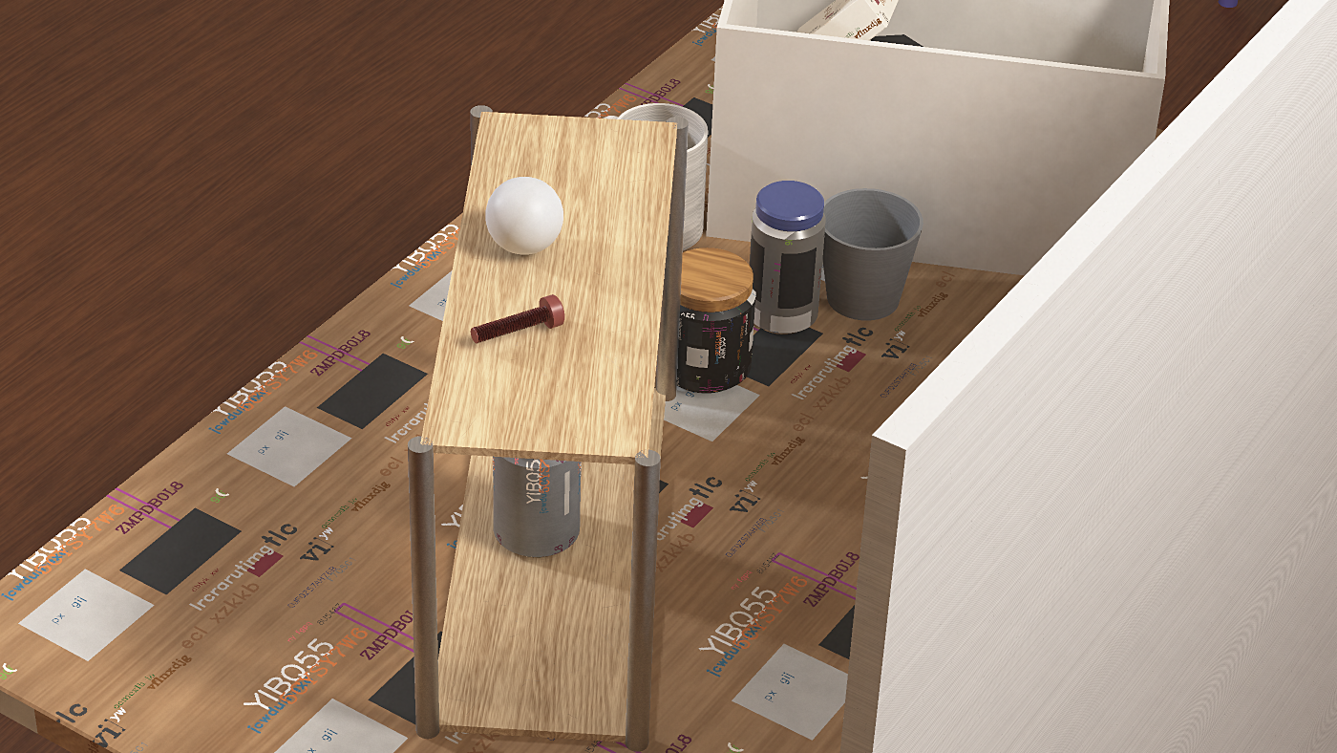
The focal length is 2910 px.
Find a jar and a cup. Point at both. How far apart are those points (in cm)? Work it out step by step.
Jar: pixel (714, 320), depth ≈ 238.5 cm
Cup: pixel (868, 250), depth ≈ 246.2 cm
Difference in the image plane ≈ 14.5 cm
Depth difference = 246.2 - 238.5 = 7.7 cm
Total distance = √(difference in the image plane² + depth difference²) = √(14.5² + 7.7²) = 16.4 cm
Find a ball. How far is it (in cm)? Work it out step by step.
Location: (524, 215)
Opposite edges: (485, 215), (562, 215)
Size in pixels = 562 - 485 = 77 px
Real size ≈ 5.6 cm
Distance from the camera = focal length · real size / size in pixels = 2910 · 5.6 / 77 = 211.6 cm
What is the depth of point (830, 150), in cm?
253.5
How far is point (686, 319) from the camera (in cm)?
238.9
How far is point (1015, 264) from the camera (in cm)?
257.8
